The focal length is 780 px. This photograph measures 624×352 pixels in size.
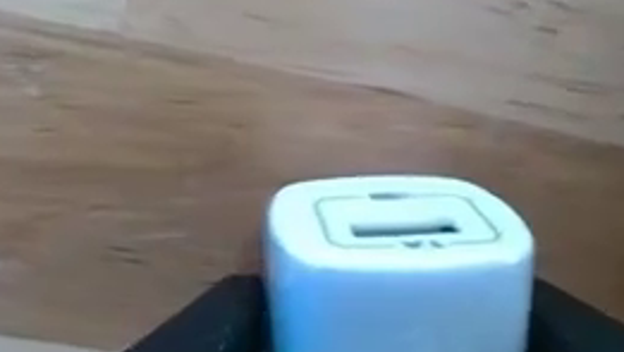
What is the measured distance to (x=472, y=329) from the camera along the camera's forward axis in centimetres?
8.4

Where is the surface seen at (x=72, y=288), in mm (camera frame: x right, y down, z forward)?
(-32, 15, 103)

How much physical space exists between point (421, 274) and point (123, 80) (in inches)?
1.70

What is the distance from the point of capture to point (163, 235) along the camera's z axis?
102 mm

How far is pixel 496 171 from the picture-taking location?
0.105 metres

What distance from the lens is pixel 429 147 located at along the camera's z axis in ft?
0.336

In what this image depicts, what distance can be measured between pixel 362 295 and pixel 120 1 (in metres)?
0.045

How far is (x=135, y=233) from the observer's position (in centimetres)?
10.1

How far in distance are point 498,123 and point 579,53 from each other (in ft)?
0.045

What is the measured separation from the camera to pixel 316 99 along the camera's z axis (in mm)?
98

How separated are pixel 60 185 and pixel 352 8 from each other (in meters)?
0.043

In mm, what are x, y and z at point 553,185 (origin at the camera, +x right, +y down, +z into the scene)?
(33, 1, 106)

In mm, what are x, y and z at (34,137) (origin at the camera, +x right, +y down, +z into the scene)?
(-34, -5, 96)

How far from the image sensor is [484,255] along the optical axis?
8.3cm

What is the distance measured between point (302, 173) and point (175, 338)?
0.094ft

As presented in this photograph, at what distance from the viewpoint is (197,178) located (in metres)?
0.100

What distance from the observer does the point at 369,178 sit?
10.0 cm

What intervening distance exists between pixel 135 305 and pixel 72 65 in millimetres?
33
